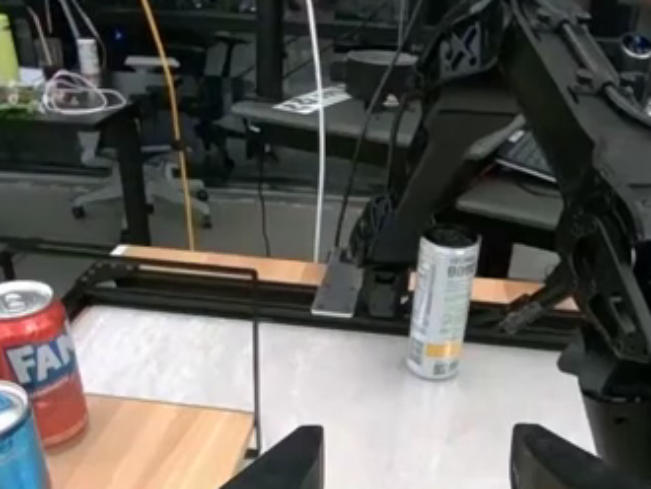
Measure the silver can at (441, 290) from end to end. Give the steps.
Physical span ≈ 15.6 cm
Endpoints: (427, 379), (452, 227)
Apparent span = √((452 − 427)² + (379 − 227)²) = 154 px
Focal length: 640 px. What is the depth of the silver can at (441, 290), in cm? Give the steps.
Depth = focal length × physical span / apparent span = 640 × 15.6 / 154 = 64.8 cm
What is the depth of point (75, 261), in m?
2.52
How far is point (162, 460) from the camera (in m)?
0.48
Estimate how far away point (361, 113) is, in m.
1.05
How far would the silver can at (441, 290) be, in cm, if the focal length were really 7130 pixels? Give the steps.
Depth = focal length × physical span / apparent span = 7130 × 15.6 / 154 = 722.3 cm
